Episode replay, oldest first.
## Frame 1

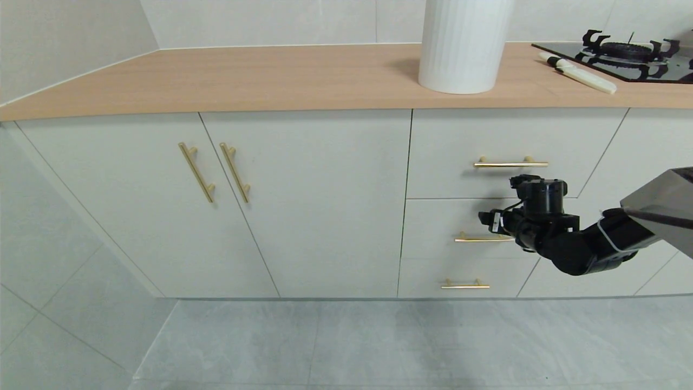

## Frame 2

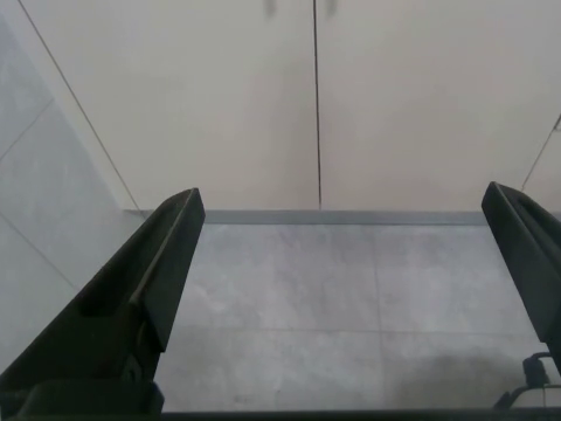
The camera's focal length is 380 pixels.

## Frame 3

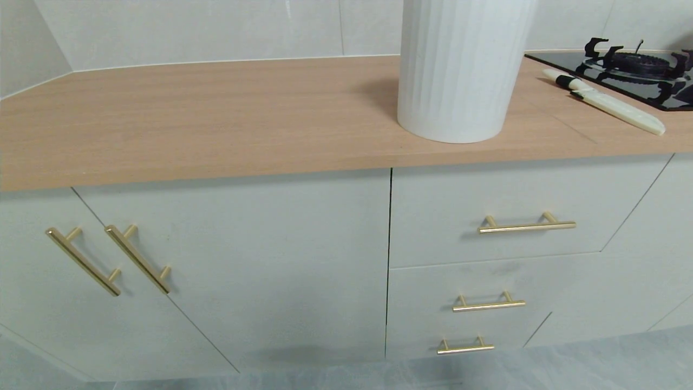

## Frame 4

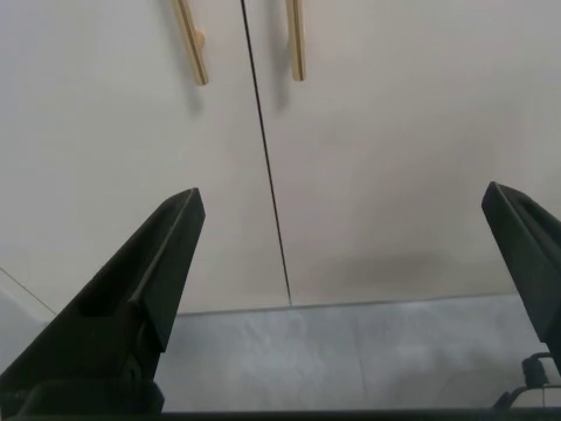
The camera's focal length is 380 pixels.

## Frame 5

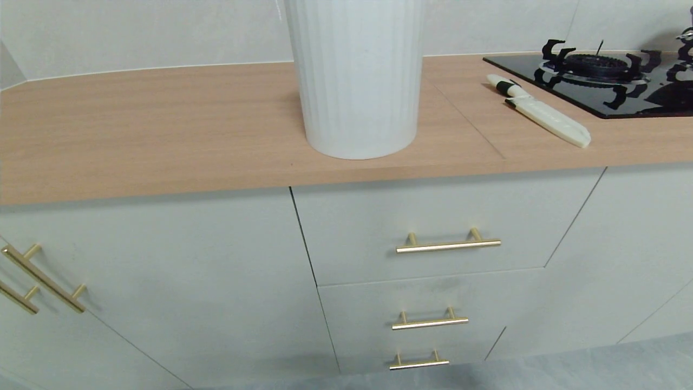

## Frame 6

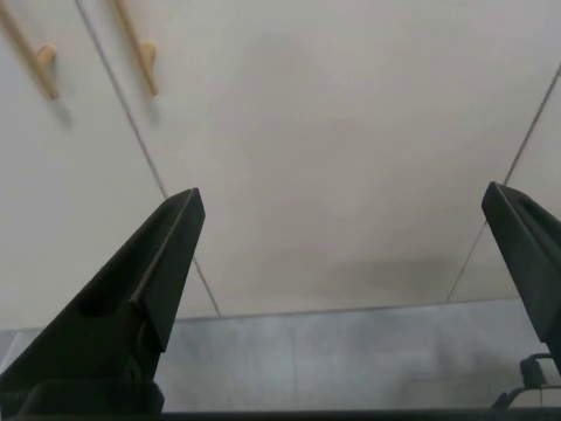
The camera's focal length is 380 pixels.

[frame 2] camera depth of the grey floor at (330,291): 90.2cm
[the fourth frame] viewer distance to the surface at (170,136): 41.1cm
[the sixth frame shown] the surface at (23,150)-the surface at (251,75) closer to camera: the surface at (251,75)
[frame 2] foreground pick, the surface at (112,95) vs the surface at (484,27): the surface at (484,27)
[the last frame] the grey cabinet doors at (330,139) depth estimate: 40.7cm
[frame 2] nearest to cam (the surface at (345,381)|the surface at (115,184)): the surface at (345,381)
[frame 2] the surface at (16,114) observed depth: 64.8cm
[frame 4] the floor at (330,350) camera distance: 79.3cm
